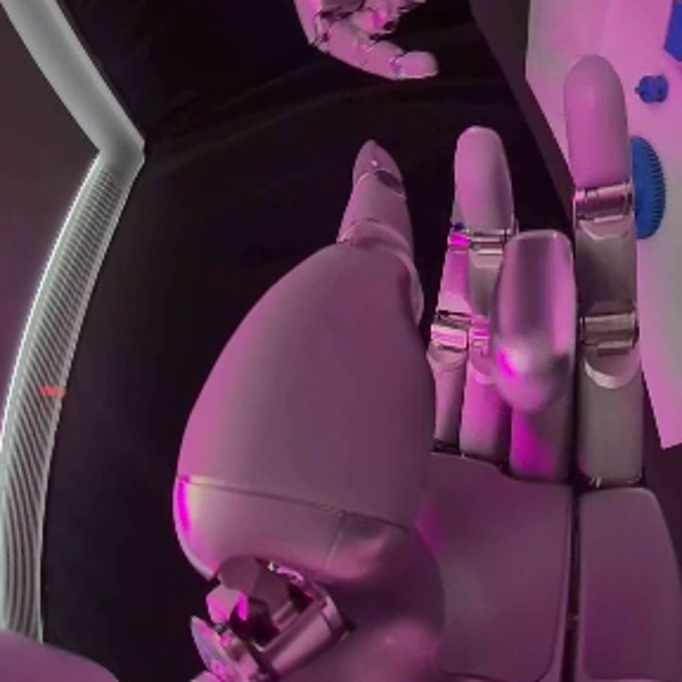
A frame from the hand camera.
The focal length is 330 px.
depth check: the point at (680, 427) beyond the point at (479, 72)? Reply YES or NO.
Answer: NO
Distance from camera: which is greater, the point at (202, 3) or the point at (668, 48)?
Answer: the point at (202, 3)
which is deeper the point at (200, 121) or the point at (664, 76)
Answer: the point at (200, 121)
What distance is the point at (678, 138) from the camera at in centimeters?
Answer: 10.2 cm
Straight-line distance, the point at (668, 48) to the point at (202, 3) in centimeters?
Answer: 133.6 cm
